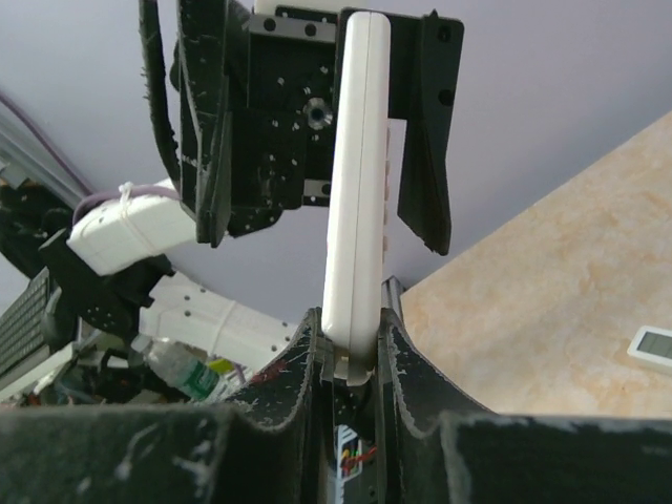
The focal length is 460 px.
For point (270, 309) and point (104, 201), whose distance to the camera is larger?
point (270, 309)
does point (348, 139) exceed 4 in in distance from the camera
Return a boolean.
true
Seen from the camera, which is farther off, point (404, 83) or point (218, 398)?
point (218, 398)
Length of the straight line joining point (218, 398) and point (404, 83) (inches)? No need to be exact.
31
